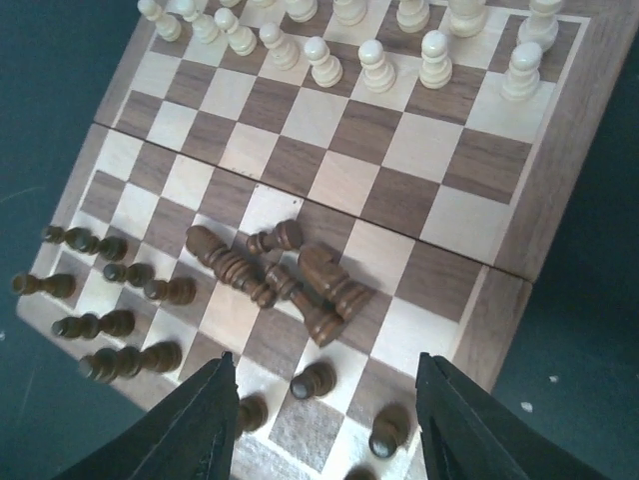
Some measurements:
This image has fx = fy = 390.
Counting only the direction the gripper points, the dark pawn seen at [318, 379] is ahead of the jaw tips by 5.6 cm.
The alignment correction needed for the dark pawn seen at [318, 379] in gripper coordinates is 0.3 cm left and 5.7 cm down.
